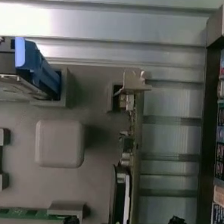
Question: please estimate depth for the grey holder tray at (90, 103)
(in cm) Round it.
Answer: It's roughly 32 cm from the lens.

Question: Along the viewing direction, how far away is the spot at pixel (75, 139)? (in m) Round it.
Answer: Roughly 0.18 m.

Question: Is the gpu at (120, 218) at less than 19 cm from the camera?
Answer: no

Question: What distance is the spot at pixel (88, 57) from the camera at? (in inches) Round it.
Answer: Somewhere near 13 in.

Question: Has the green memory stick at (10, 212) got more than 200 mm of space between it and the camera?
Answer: yes

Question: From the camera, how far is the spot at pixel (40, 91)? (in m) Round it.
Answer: Maybe 0.23 m.

